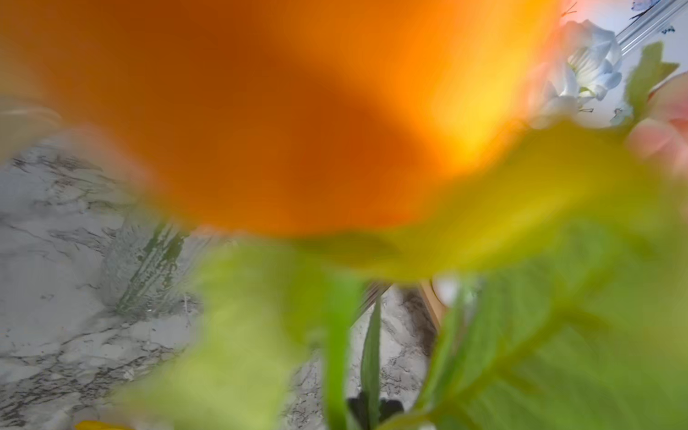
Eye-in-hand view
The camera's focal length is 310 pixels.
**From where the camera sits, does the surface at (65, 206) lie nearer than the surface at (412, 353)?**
yes

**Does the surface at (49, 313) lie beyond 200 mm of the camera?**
yes

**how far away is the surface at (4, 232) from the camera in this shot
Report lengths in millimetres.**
roughly 299 mm

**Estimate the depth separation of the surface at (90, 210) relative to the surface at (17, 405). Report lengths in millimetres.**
roughly 117 mm

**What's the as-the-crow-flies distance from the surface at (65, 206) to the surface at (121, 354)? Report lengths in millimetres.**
roughly 157 mm

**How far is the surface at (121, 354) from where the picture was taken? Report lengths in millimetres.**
roughly 298 mm

